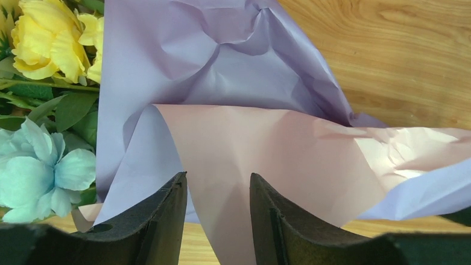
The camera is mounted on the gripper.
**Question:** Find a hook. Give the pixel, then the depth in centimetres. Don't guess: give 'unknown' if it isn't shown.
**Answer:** unknown

**Question:** To center the gripper on the light blue bloom at (37, 172), go left or right? Reply in plain English. Don't guess: give 'unknown' if it isn't shown.
**Answer:** Left, judging by the image.

